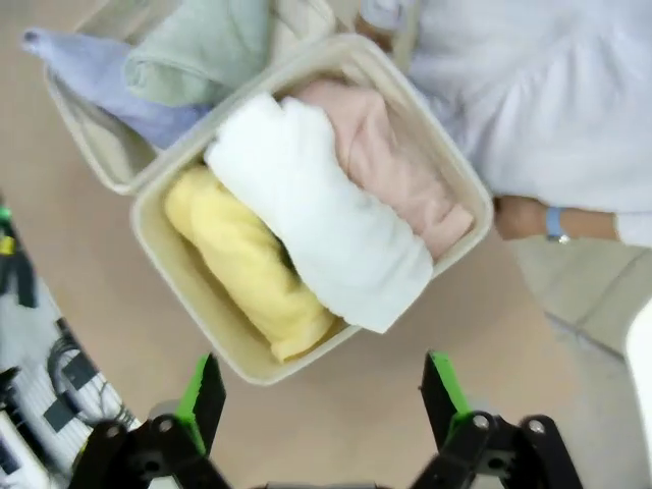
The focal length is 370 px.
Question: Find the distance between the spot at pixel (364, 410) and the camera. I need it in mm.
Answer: The depth is 477 mm.

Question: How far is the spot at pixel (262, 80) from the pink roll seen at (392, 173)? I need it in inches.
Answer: Roughly 6.1 in in a straight line.

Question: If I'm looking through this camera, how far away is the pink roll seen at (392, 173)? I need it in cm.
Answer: Its depth is about 35.5 cm.

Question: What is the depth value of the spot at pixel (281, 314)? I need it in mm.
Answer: 365 mm.

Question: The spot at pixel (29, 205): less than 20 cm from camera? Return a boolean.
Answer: False

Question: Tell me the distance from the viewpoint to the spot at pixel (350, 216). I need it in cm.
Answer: That's 30.6 cm.

